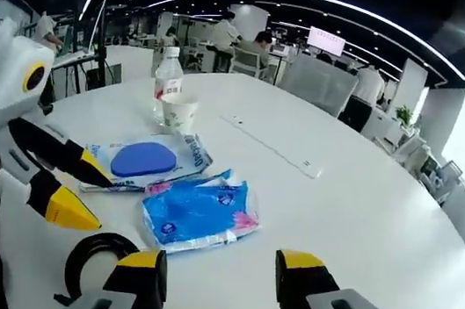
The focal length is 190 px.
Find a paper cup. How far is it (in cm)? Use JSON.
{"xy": [178, 104], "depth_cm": 32.2}
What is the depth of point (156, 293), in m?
0.069
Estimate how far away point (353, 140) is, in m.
0.610
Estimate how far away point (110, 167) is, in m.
0.280
